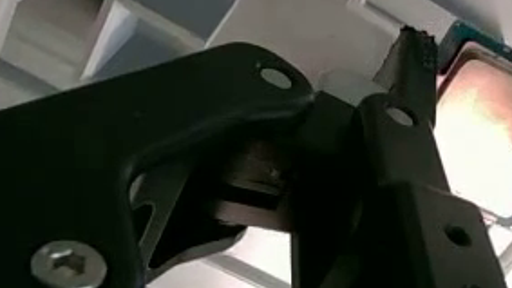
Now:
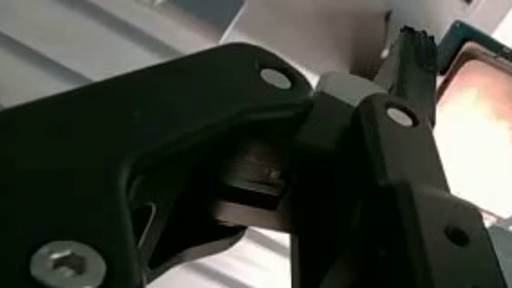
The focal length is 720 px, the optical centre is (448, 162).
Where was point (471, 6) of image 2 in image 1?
hidden
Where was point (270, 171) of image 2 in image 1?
on the gripper
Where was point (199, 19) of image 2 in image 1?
hidden
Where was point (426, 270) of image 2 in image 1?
on the gripper
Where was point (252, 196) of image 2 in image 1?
on the gripper
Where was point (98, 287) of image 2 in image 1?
on the gripper
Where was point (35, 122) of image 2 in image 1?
on the gripper
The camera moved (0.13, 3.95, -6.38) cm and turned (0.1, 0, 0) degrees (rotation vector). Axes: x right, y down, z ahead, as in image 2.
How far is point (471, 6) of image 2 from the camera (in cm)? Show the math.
In image 1: hidden, so can't triangulate
Depth by eye ≈ 32.8 cm
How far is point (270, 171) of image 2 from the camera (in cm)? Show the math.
In image 1: it moves with the camera, so can't triangulate
Depth by eye ≈ 10.9 cm
